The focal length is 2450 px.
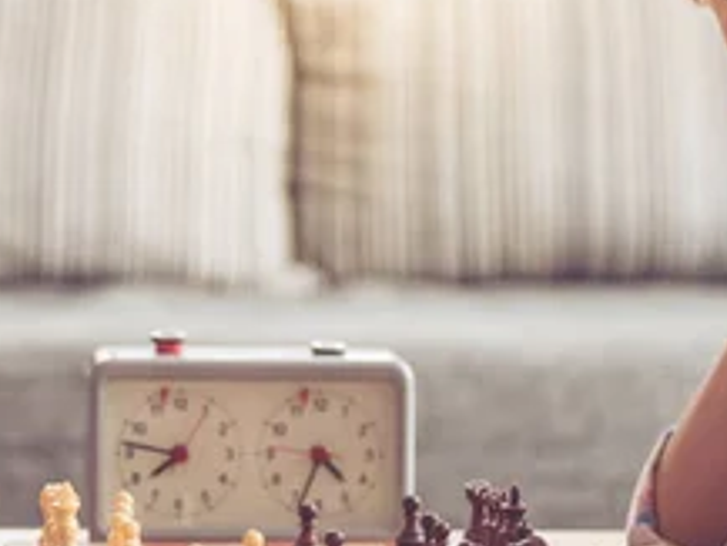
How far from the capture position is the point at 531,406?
358 cm

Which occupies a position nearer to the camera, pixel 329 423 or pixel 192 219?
pixel 329 423

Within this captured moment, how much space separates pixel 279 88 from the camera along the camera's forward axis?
3980 millimetres

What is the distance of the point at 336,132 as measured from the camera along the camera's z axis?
3974 mm

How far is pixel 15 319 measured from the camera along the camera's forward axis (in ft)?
11.9

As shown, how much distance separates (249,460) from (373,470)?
9 centimetres

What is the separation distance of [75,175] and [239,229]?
275 millimetres

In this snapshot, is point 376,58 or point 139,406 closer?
point 139,406

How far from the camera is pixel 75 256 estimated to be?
3837mm

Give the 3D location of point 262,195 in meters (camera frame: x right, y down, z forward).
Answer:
(-0.16, -0.12, 3.91)

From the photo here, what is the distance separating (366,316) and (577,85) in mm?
581

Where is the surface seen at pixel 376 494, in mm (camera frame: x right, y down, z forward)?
(10, 169, 1883)

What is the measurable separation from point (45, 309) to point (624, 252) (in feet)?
3.14

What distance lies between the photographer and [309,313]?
148 inches

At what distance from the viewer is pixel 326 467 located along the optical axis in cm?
188

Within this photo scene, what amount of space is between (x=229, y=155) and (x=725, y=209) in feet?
2.63

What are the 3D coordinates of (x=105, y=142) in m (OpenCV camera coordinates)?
(-0.41, -0.21, 3.85)

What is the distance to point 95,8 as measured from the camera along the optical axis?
155 inches

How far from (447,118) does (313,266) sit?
32 centimetres

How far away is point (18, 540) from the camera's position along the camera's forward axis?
1.81 m

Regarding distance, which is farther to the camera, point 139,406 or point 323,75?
point 323,75
